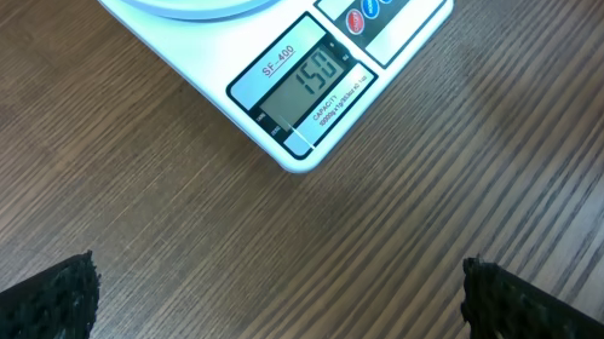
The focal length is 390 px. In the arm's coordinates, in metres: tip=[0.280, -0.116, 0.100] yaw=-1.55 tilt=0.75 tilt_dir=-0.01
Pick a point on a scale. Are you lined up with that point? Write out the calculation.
Scale: pixel (292, 36)
Where the gripper would land if lowered vertically: (280, 268)
Gap right in the picture ~ 0.005 m
Gap up in the picture ~ 0.123 m
Picture right, in the arm's axes = (cos(yaw), sin(yaw)) = (cos(-1.55), sin(-1.55)) = (0.021, -1.000)
Picture up, in the arm's axes = (-sin(yaw), cos(yaw)) = (1.000, 0.021)
Move = gap right * picture right + gap up * picture up = 0.005 * (0.021, -1.000) + 0.123 * (1.000, 0.021) = (0.123, -0.002) m
Goal = tip + move = (0.280, -0.116) + (0.123, -0.002) = (0.403, -0.118) m
Distance to move = sqrt(0.123**2 + (-0.002)**2) = 0.123 m
Lined up (within 0.02 m)? 0.123 >= 0.02, so no
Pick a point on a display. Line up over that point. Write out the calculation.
Display: pixel (314, 76)
Where the gripper would land if lowered vertically: (280, 268)
Gap right in the picture ~ 0.016 m
Gap up in the picture ~ 0.101 m
Picture right, in the arm's axes = (cos(yaw), sin(yaw)) = (cos(-1.55), sin(-1.55)) = (0.021, -1.000)
Picture up, in the arm's axes = (-sin(yaw), cos(yaw)) = (1.000, 0.021)
Move = gap right * picture right + gap up * picture up = 0.016 * (0.021, -1.000) + 0.101 * (1.000, 0.021) = (0.101, -0.014) m
Goal = tip + move = (0.280, -0.116) + (0.101, -0.014) = (0.381, -0.130) m
Distance to move = sqrt(0.101**2 + (-0.014)**2) = 0.102 m
Already lined up (within 0.02 m)? 0.102 >= 0.02, so no
